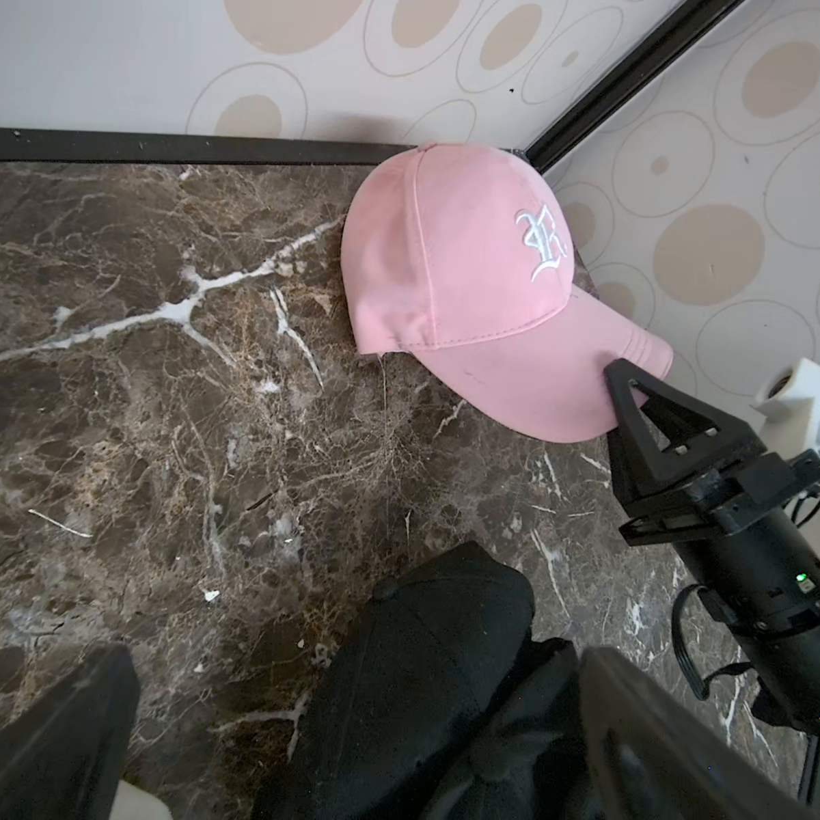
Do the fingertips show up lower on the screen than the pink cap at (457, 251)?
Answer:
Yes
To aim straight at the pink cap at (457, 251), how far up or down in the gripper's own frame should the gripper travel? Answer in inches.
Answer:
Up: 1.6 in
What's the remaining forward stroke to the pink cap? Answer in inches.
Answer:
9.3 in
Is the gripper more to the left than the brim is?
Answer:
Yes
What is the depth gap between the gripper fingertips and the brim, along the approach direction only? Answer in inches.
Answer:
8.7 in
